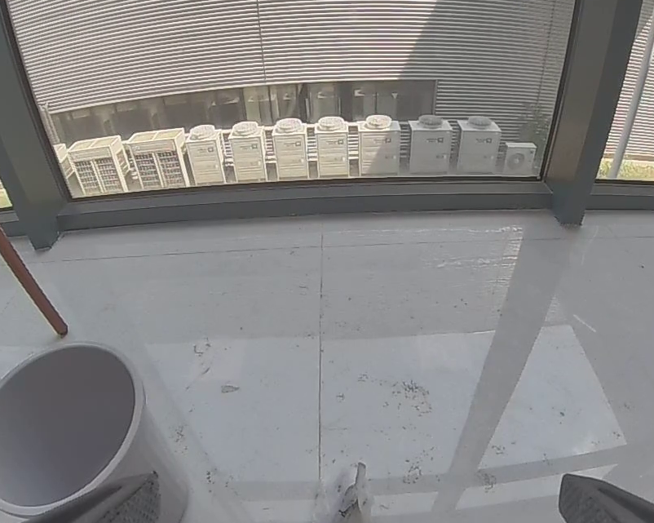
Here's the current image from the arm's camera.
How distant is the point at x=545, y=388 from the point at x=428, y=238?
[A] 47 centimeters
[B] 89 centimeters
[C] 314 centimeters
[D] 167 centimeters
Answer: A
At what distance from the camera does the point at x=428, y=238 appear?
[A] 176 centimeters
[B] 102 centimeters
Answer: B
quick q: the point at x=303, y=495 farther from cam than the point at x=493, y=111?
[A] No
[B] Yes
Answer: A
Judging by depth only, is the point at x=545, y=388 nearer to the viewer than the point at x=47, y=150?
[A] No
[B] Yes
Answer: B
